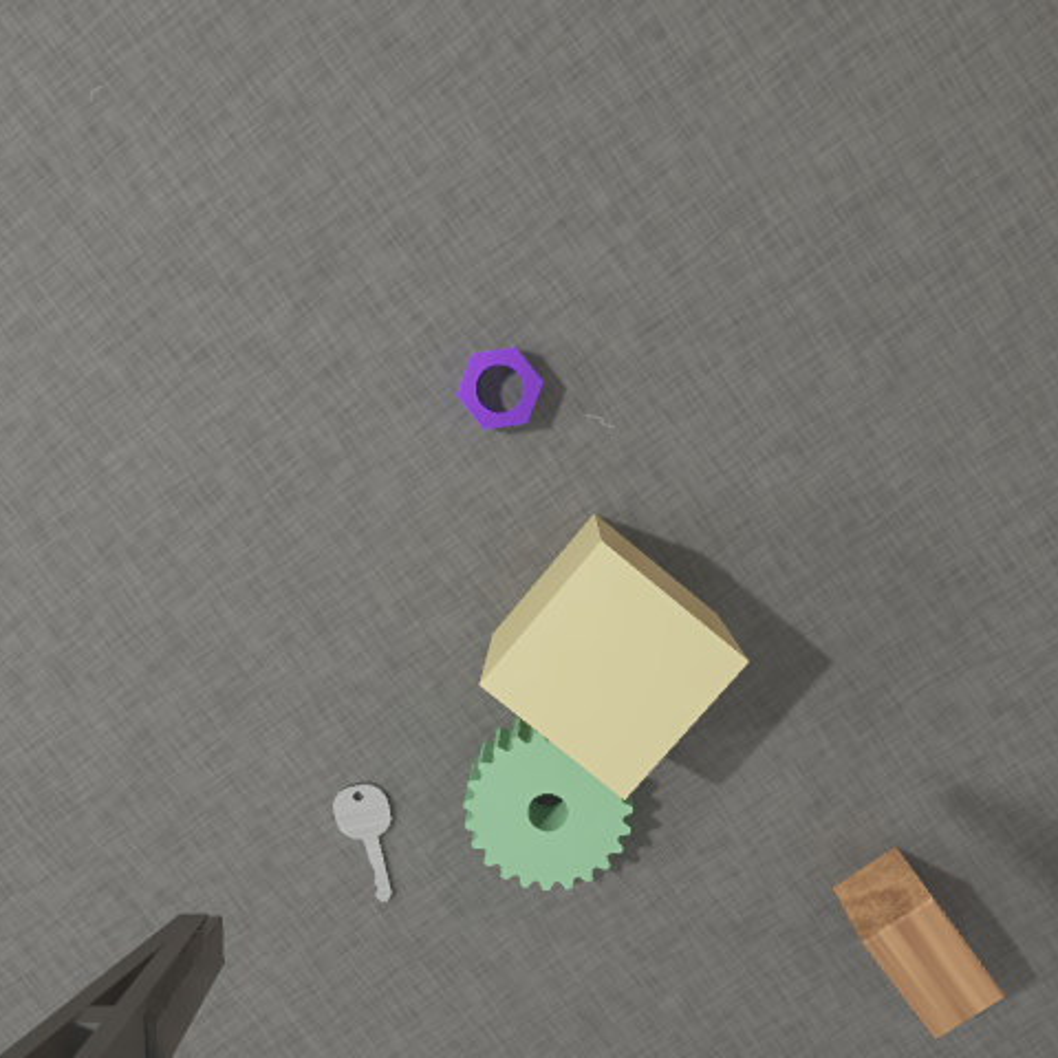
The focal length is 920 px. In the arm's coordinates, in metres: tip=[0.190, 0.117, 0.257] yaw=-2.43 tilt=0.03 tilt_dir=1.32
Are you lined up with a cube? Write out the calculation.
Cube: at (611, 657)
Spot straight below the gripper: (603, 601)
Gap right in the picture ≈ 0.002 m
Gap up in the picture ≈ -0.018 m
Picture right, in the arm's axes = (cos(yaw), sin(yaw)) = (cos(-2.43), sin(-2.43)) = (-0.757, -0.653)
Picture up, in the arm's axes = (-sin(yaw), cos(yaw)) = (0.653, -0.757)
Move = gap right × picture right + gap up × picture up = 0.002 × (-0.757, -0.653) + (-0.018) × (0.653, -0.757) = (-0.013, 0.012) m
New position = tip + move = (0.190, 0.117) + (-0.013, 0.012) = (0.177, 0.129) m
Length of the move = √((-0.013)² + 0.012²) = 0.018 m
Lined up (within 0.02 m)? 0.018 < 0.02, so yes
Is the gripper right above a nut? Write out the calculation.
Nut: at (472, 384)
Spot straight below the gripper: (603, 601)
Gap right in the picture ≈ -0.044 m
Gap up in the picture ≈ 0.063 m
Picture right, in the arm's axes = (cos(yaw), sin(yaw)) = (cos(-2.43), sin(-2.43)) = (-0.757, -0.653)
Picture up, in the arm's axes = (-sin(yaw), cos(yaw)) = (0.653, -0.757)
Move = gap right × picture right + gap up × picture up = -0.044 × (-0.757, -0.653) + 0.063 × (0.653, -0.757) = (0.074, -0.019) m
New position = tip + move = (0.190, 0.117) + (0.074, -0.019) = (0.264, 0.098) m
Length of the move = √(0.074² + (-0.019)²) = 0.076 m
Lined up (within 0.02 m)? 0.076 ≥ 0.02, so no
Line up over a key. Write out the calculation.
Key: at (366, 825)
Spot straight below the gripper: (603, 601)
Gap right in the picture ≈ -0.085 m
Gap up in the picture ≈ -0.101 m
Picture right, in the arm's axes = (cos(yaw), sin(yaw)) = (cos(-2.43), sin(-2.43)) = (-0.757, -0.653)
Picture up, in the arm's axes = (-sin(yaw), cos(yaw)) = (0.653, -0.757)
Move = gap right × picture right + gap up × picture up = -0.085 × (-0.757, -0.653) + (-0.101) × (0.653, -0.757) = (-0.002, 0.132) m
New position = tip + move = (0.190, 0.117) + (-0.002, 0.132) = (0.188, 0.249) m
Length of the move = √((-0.002)² + 0.132²) = 0.132 m
Lined up before the move (within 0.02 m)? 0.132 ≥ 0.02, so no
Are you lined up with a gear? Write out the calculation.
Gear: at (538, 827)
Spot straight below the gripper: (603, 601)
Gap right in the picture ≈ -0.019 m
Gap up in the picture ≈ -0.093 m
Picture right, in the arm's axes = (cos(yaw), sin(yaw)) = (cos(-2.43), sin(-2.43)) = (-0.757, -0.653)
Picture up, in the arm's axes = (-sin(yaw), cos(yaw)) = (0.653, -0.757)
Move = gap right × picture right + gap up × picture up = -0.019 × (-0.757, -0.653) + (-0.093) × (0.653, -0.757) = (-0.046, 0.083) m
New position = tip + move = (0.190, 0.117) + (-0.046, 0.083) = (0.144, 0.200) m
Length of the move = √((-0.046)² + 0.083²) = 0.095 m
Lined up (within 0.02 m)? 0.095 ≥ 0.02, so no
